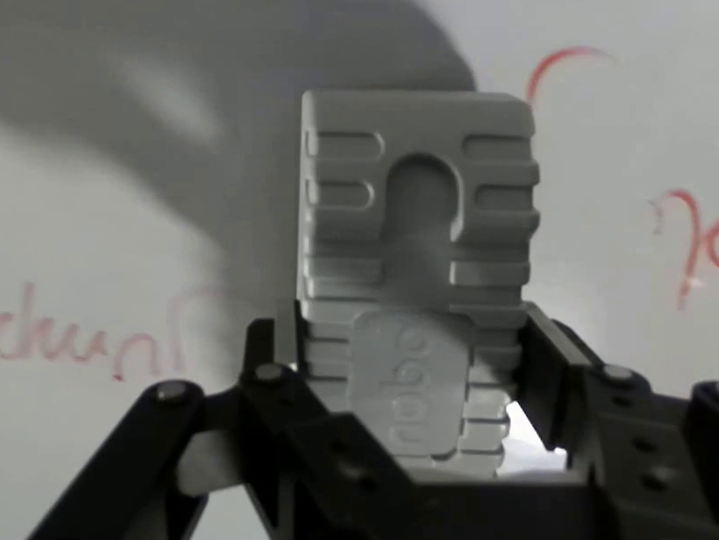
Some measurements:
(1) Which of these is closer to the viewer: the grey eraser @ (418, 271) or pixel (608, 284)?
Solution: The grey eraser @ (418, 271)
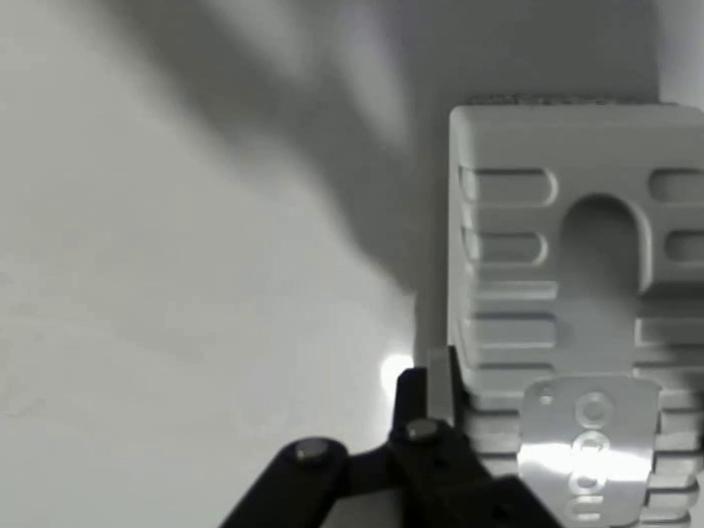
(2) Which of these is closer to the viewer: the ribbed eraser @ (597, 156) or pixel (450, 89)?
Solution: The ribbed eraser @ (597, 156)
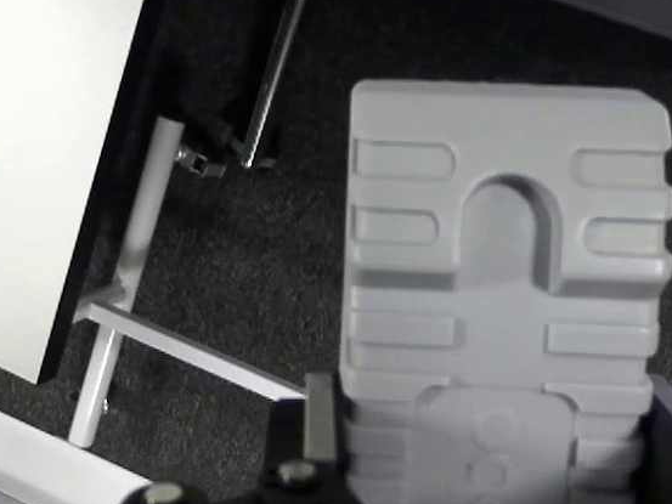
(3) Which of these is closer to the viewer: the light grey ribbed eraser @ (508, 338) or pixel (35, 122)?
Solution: The light grey ribbed eraser @ (508, 338)
